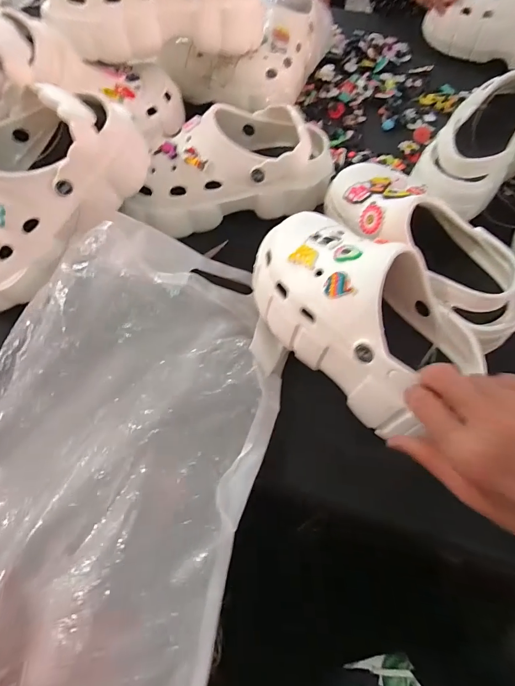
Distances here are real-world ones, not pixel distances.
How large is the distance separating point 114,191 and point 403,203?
29.4cm

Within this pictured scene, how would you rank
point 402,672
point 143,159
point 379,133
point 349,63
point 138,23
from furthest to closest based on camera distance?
point 349,63 > point 379,133 > point 138,23 > point 143,159 > point 402,672

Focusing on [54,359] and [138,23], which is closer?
[54,359]

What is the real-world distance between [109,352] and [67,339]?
0.128 ft

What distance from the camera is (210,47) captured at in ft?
1.54

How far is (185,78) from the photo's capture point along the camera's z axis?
545 millimetres

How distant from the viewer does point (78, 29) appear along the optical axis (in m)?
0.43

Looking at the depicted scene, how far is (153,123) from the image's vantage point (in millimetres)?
491

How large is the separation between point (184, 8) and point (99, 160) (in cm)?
24.8

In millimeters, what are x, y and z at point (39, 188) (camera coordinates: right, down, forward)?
(-203, -144, 339)

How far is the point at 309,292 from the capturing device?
306 mm

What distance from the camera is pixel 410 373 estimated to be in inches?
10.06

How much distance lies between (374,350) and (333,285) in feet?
0.21

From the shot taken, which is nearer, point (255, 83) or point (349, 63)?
point (255, 83)

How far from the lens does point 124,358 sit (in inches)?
14.26

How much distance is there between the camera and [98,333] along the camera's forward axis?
1.188 feet

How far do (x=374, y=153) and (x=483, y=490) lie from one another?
49.7 centimetres

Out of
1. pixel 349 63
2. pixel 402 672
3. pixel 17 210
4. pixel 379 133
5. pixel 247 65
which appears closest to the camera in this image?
pixel 402 672

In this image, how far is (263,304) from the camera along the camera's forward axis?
35.3 centimetres

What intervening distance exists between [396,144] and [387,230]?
0.30 metres

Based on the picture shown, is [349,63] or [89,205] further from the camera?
[349,63]

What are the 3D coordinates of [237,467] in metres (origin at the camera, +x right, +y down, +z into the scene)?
(-0.017, 0.105, 0.306)

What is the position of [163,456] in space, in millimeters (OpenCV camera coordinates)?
(-77, 93, 298)
